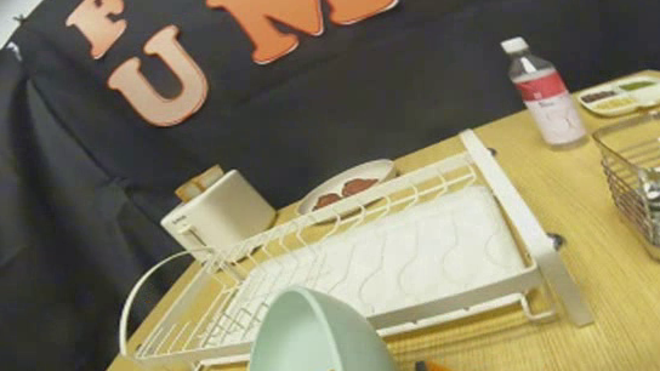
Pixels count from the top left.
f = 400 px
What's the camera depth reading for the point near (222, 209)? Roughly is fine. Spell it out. Six hundred eighty-six millimetres.
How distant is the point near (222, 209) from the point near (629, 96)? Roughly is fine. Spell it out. Seven hundred two millimetres.
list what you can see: A white wire rack, a pale green rounded item, a toaster with bread, a plate with reddish-brown food, a bottle, a sectioned dish, a metal basket, a wooden table and orange letters on a black backdrop.
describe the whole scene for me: A tilted view of a light wooden table with a large white wire rack in the middle and a pale green rounded item in front of it. A toaster and a plate of reddish-brown food sit behind the rack, with a pink-labelled bottle, a sectioned dish and a wire basket to the right. A black cloth with big orange letters hangs behind the table.
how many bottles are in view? Just one
